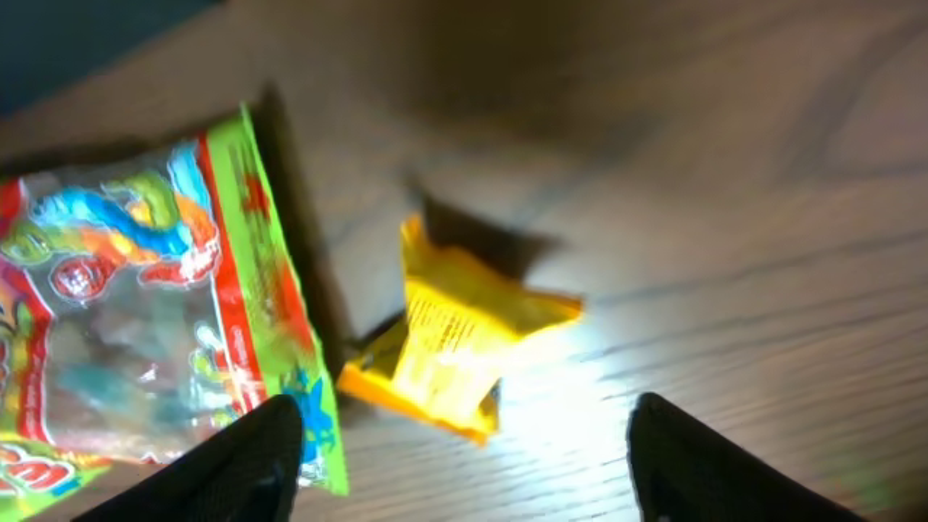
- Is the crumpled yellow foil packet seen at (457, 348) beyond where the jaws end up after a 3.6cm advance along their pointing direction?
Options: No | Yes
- Yes
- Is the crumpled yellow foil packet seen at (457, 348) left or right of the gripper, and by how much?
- left: 0.1cm
